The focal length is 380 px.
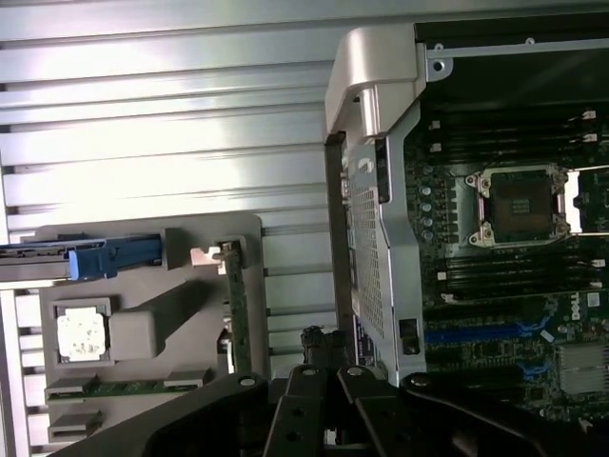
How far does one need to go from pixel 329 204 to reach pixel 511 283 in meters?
0.188

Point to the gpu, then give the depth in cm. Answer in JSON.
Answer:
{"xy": [234, 313], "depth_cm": 29.2}

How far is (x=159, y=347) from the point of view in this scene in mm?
230

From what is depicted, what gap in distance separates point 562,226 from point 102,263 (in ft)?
1.267

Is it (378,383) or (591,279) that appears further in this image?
(591,279)

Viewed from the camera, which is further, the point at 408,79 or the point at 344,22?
the point at 344,22

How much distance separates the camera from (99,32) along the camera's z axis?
360 millimetres

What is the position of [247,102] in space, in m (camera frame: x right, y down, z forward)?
(-0.054, -0.127, 0.363)

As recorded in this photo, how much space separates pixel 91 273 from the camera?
21.3 centimetres

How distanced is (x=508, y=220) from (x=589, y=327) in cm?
13.3

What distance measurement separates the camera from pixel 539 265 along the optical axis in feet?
1.157

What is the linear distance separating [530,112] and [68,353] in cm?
48.9

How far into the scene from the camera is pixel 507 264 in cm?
35.2

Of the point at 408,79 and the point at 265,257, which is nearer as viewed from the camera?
the point at 408,79

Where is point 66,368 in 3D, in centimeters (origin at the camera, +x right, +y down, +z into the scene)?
(-23.1, 13.2, 36.0)

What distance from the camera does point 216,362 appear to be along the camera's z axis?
0.367 metres

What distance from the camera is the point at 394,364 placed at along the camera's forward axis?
20.8 cm

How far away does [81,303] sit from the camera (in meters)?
0.350
